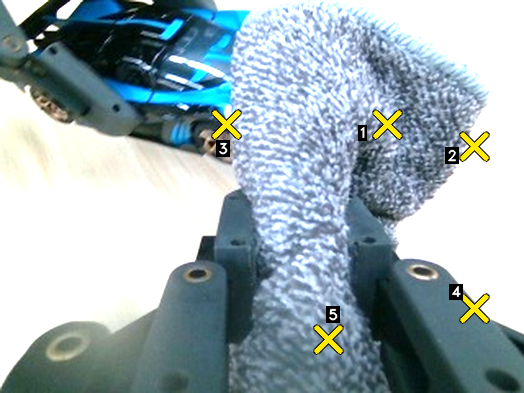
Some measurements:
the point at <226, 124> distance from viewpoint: 12.1 centimeters.
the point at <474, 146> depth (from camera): 19.7 centimeters.
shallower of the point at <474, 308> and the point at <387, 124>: The point at <474, 308>.
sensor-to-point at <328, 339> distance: 6.9 centimeters.
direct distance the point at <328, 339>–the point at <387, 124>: 6.0 centimeters.
